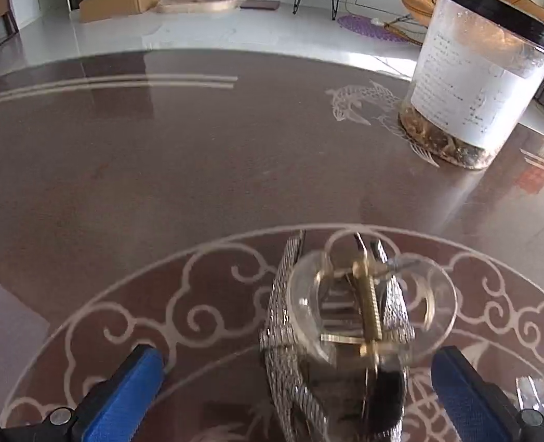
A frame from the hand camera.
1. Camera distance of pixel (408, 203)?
Maybe 0.174 metres.
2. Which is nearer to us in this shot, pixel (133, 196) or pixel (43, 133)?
It looks like pixel (133, 196) is nearer.
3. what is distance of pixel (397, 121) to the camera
Its depth is about 0.224 metres.
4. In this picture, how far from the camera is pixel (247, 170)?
0.177 metres, roughly.
